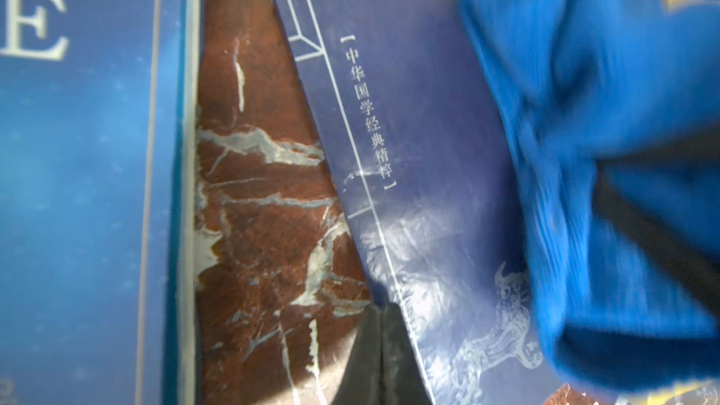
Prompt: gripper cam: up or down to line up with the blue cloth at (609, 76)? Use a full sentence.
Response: The gripper, to aim squarely at the blue cloth, must move in the image up.

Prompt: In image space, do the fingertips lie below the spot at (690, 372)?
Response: No.

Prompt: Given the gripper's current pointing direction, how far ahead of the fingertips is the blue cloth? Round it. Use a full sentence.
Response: Depth-wise, along the approach, the blue cloth lies in front of the fingers by 1 inch.

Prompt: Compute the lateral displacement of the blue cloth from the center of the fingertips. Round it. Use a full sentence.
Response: I need to move sideways to line up with the blue cloth, and the move is 3 inches to the right.

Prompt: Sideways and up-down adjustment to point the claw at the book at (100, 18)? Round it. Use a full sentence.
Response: Lining up the fingers on the book at (100, 18) means moving them 3 inches to the left and 3 inches up.

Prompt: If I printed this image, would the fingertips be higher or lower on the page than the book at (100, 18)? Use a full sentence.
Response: In the image, the fingertips appear lower than the book at (100, 18).

